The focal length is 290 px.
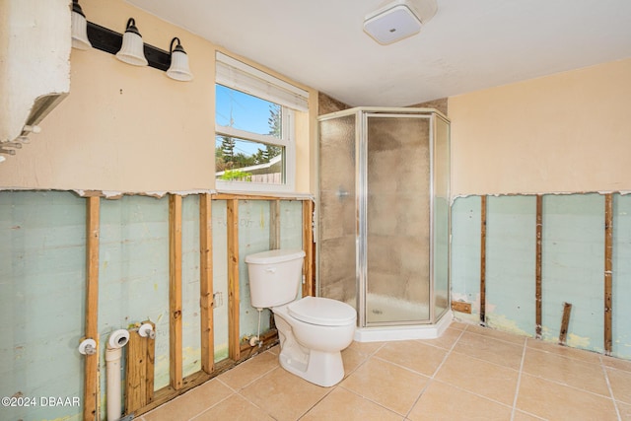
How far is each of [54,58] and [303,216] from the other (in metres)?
1.99

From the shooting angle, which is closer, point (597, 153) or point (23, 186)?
point (23, 186)

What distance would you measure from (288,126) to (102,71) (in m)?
1.37

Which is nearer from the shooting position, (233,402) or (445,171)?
(233,402)

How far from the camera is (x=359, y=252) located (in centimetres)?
243

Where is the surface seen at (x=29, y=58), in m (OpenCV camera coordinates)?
(-0.65, -0.35, 0.67)

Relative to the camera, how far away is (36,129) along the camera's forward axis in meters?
0.75

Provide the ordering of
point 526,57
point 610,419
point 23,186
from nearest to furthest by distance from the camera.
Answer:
point 23,186 → point 610,419 → point 526,57

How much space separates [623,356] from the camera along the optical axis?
2.10m

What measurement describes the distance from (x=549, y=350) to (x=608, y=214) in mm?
1096

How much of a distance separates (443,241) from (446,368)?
107cm

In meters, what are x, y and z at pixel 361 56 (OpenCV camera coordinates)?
(0.32, -1.08, 2.06)

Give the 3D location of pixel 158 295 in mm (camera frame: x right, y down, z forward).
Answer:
(-912, 492, 1703)

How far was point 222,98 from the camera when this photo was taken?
2.08 metres

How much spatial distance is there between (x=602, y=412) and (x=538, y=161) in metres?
1.71

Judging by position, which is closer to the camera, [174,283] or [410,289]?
[174,283]

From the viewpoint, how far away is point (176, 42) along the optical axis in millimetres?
1707

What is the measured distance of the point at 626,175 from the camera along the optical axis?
6.81 feet

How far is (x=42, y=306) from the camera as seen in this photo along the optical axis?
1.33m

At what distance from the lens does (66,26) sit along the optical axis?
708 millimetres

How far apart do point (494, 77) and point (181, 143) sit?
2421 mm

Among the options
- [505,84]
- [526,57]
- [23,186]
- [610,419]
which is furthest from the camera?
[505,84]

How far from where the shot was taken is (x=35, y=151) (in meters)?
1.26
